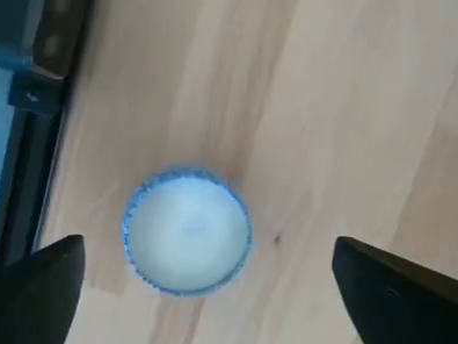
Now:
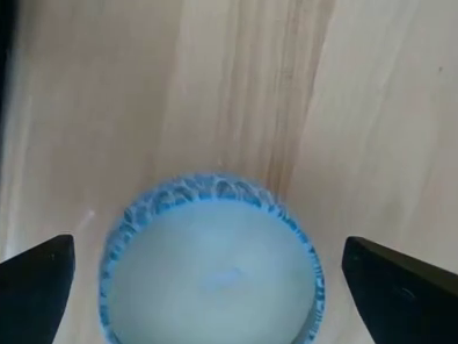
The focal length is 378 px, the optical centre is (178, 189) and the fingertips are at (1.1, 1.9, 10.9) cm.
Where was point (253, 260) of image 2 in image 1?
[212, 218]
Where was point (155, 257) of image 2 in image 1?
[157, 208]
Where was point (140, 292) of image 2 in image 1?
[147, 227]
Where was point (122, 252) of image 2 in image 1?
[140, 204]
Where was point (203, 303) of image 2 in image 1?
[182, 240]
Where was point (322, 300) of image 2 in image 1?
[249, 244]
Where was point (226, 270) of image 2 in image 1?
[197, 221]
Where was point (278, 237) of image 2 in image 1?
[228, 204]
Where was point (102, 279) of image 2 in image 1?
[127, 218]
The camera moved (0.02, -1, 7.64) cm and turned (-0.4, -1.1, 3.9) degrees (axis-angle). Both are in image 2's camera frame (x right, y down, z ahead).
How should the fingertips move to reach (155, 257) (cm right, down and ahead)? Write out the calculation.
In image 1: (157, 208)
Lens distortion: small
With the camera's turn undone = (157, 208) rotated by (0.4, 1.1, -3.9) degrees = (166, 206)
Shift in y = 206 − 257 = -51 px
Pixels from centre = 206 − 189 = 17 px
Depth = (focal length × move down − pixels from centre × move ahead) / shift = (378 × (-1) − 17 × 7.64) / (-51) = (-378 − 129.88) / (-51) = -507.88 / (-51) = 10.0 cm
Right of the camera = (x − centre x) × depth / focal length = (155 − 178) × 10.0 / 378 = -0.6 cm
Down from the camera = (y − centre y) × depth / focal length = (257 − 189) × 10.0 / 378 = 1.8 cm
Offset = (right, down, depth) − fingertips = (-0.6, 1.8, 10.0) − (1.1, 1.9, 10.9) = (-1.7, -0.1, -0.9) cm
Between the fingers? yes
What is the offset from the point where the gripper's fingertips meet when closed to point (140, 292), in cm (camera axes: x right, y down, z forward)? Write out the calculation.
In image 1: (147, 227)
Lens distortion: small
With the camera's turn undone = (147, 227) rotated by (0.4, 1.1, -3.9) degrees = (157, 226)
Shift in y = 226 − 292 = -66 px
Pixels from centre = 226 − 189 = 37 px
Depth = (focal length × move down − pixels from centre × move ahead) / shift = (378 × (-1) − 37 × 7.64) / (-66) = (-378 − 282.68) / (-66) = -660.68 / (-66) = 10.0 cm
Right of the camera = (x − centre x) × depth / focal length = (140 − 178) × 10.0 / 378 = -1.0 cm
Down from the camera = (y − centre y) × depth / focal length = (292 − 189) × 10.0 / 378 = 2.7 cm
Offset = (right, down, depth) − fingertips = (-1.0, 2.7, 10.0) − (1.1, 1.9, 10.9) = (-2.1, 0.8, -0.9) cm
Between the fingers? maybe
